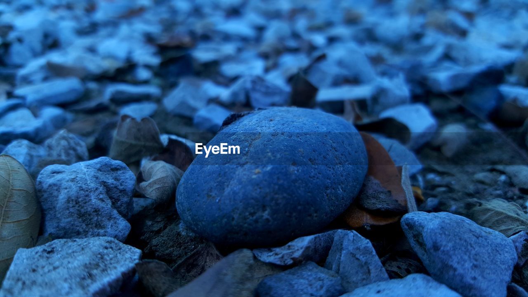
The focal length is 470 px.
Operator: what is distance of the curled dry leaf seen at (377, 190) to the camera
Give it in centimeters. No need to be exact.
Robot: 22 centimeters
Operator: depth from camera for the spot at pixel (10, 208)
Give it in centimeters. No need to be exact.
Robot: 20 centimeters
Operator: What depth does the camera see the small rock fragment seen at (87, 199) at? Give it in centimeters. No need to be exact.
Robot: 21 centimeters
Operator: Is the rock seen at (260, 170) less than 25 centimeters out from the lens? (Y/N)
Robot: Y
Operator: I need the actual distance from the spot at pixel (312, 186) to the small rock fragment seen at (87, 199), not the on-screen one. Give it in centimeters. No need to be exact.
Robot: 10 centimeters
Operator: Distance of the spot at pixel (196, 248) from the lens? Give it in centimeters. No need to be exact.
Robot: 21 centimeters
Operator: dist the curled dry leaf seen at (377, 190) to the rock seen at (260, 170)? Give it in centimeters. No need to be exact.
Robot: 7 centimeters
